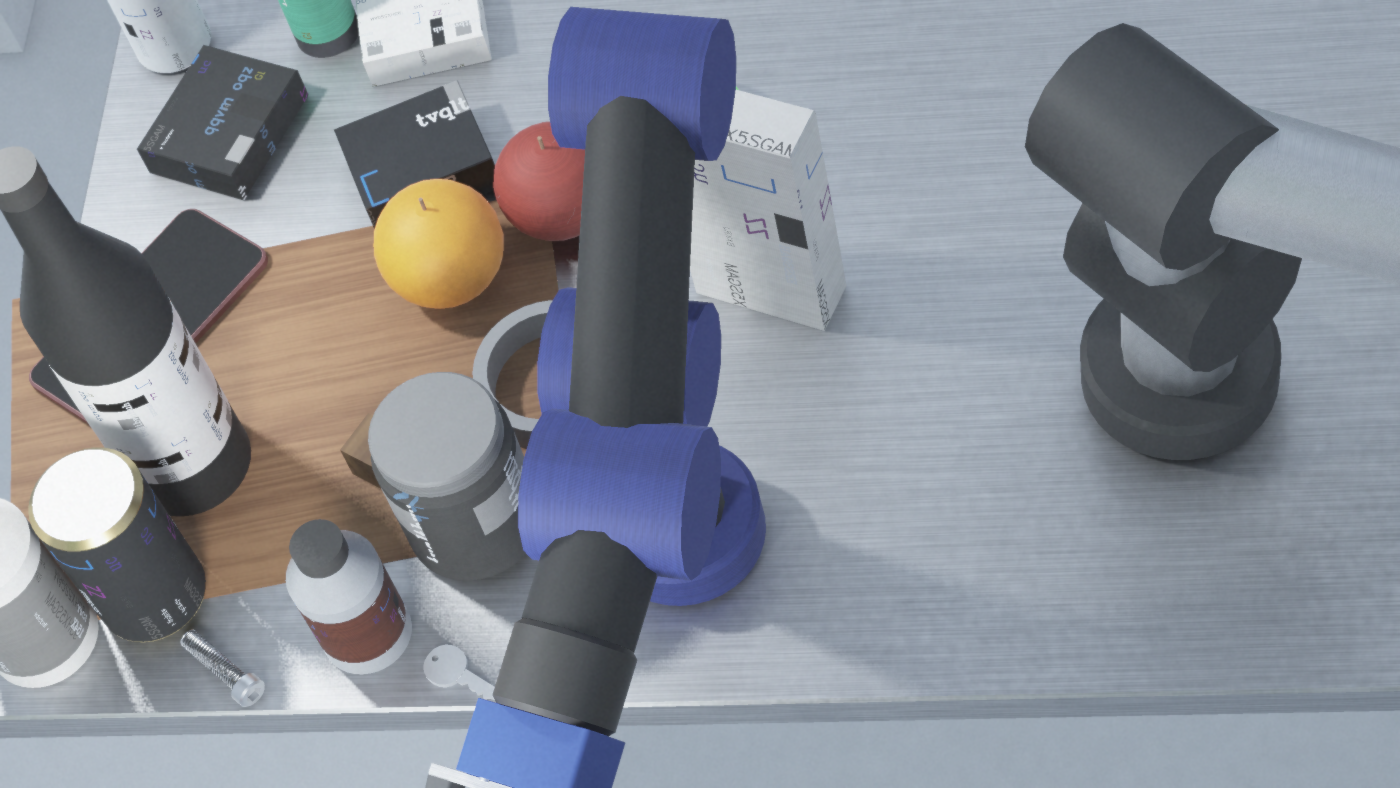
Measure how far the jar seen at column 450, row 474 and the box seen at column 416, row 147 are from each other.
Roughly 0.31 m
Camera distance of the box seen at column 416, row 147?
Roughly 1.65 m
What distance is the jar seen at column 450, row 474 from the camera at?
Roughly 1.42 m
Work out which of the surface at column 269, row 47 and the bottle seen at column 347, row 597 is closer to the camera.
The bottle seen at column 347, row 597
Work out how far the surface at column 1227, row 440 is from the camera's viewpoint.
Roughly 1.47 m
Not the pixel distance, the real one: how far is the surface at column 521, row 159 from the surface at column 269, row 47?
Roughly 0.27 m
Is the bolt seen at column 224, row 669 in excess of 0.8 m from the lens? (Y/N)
Y
